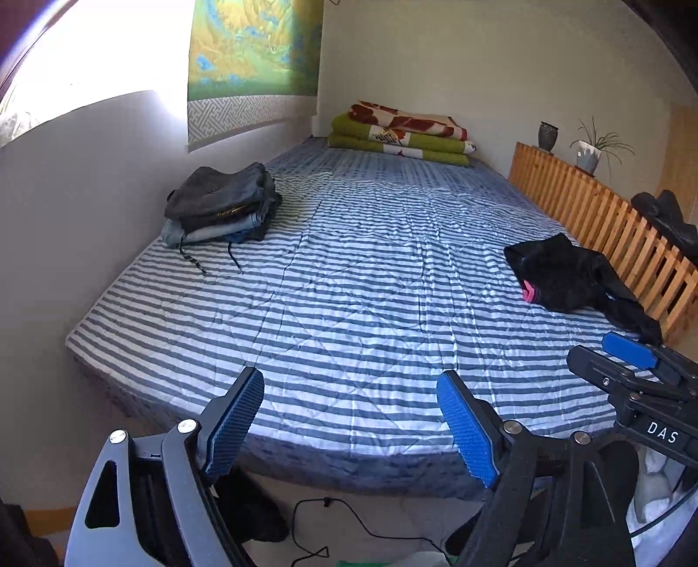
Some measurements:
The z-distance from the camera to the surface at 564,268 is 0.550 m.
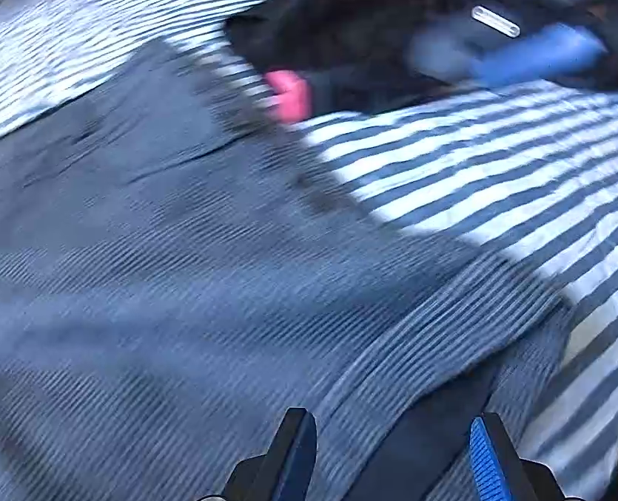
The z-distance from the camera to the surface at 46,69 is 0.379 m.
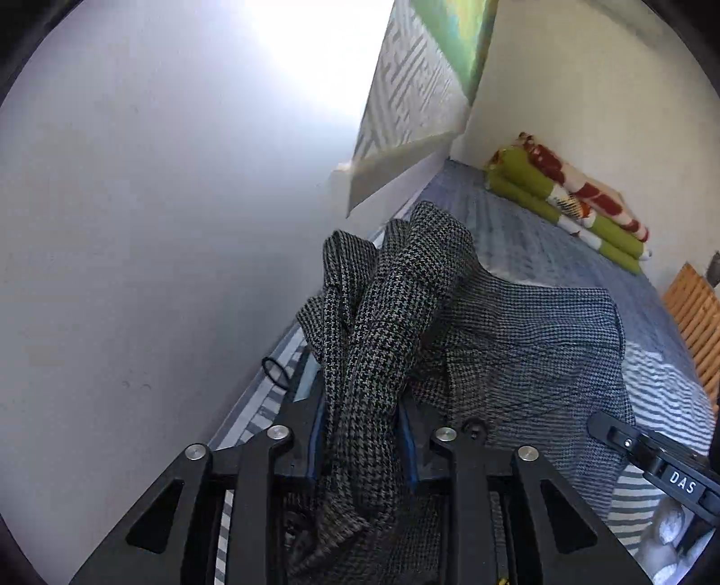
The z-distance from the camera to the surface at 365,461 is 0.090 m.
